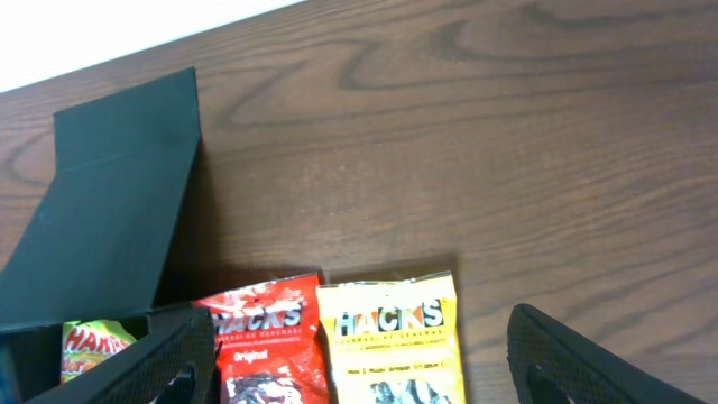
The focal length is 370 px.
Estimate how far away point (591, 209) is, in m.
0.28
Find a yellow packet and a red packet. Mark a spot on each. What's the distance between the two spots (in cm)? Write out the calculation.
Yellow packet: at (387, 319), depth ~ 29.1 cm
Red packet: at (265, 313), depth ~ 32.3 cm
Gap across the image ~ 10.6 cm
Depth gap = 32.3 - 29.1 = 3.2 cm
Total distance = sqrt(gap across the image**2 + depth gap**2) = sqrt(10.6**2 + 3.2**2) = 11.1 cm
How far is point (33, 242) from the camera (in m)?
0.37
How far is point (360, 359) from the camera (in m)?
0.29
